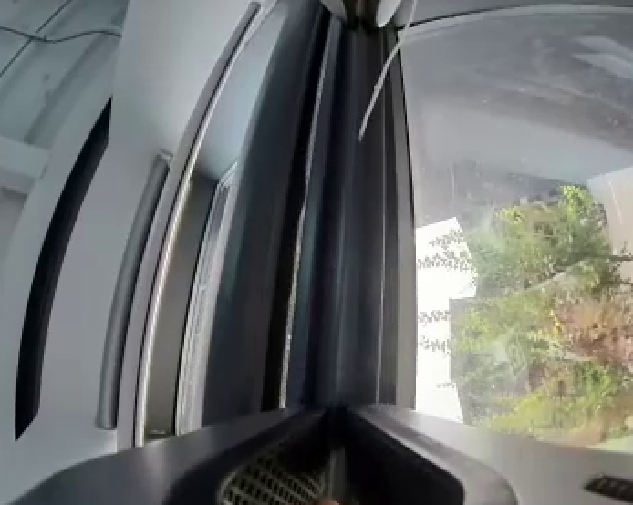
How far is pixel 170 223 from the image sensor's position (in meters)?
0.232

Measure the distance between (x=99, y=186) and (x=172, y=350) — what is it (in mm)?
497

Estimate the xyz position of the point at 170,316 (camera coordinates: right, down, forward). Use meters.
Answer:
(-0.394, 0.168, 0.690)

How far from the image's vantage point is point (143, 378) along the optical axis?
0.186 m

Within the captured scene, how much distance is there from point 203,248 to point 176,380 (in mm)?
372

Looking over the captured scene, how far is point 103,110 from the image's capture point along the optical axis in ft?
2.644

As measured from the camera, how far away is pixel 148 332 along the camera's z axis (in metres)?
0.199

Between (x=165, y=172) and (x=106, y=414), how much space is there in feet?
2.172

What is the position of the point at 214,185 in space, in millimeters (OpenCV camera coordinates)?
(-323, -214, 842)

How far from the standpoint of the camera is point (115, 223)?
66.9 cm

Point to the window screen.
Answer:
(528, 130)

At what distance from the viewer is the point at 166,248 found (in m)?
0.226

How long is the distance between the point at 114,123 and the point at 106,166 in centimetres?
12.8

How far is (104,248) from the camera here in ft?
2.098

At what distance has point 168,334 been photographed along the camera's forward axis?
67.4cm
